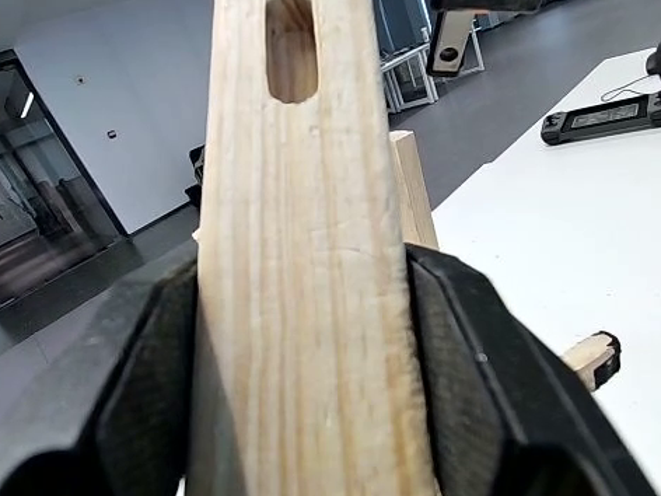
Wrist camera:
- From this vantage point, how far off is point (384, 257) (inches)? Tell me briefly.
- From where the picture was taken, point (384, 257) is about 3.1 in away.
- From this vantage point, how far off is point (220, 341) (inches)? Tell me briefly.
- From where the picture was taken, point (220, 341) is about 2.9 in away.
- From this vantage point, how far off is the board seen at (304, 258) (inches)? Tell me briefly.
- From where the picture was taken, the board seen at (304, 258) is about 3.1 in away.
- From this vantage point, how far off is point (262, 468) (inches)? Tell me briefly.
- From where the picture was taken, point (262, 468) is about 2.7 in away.
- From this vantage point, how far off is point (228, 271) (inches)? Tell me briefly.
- From where the picture was taken, point (228, 271) is about 3.1 in away.
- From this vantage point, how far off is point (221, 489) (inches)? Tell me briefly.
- From where the picture was taken, point (221, 489) is about 2.7 in away.
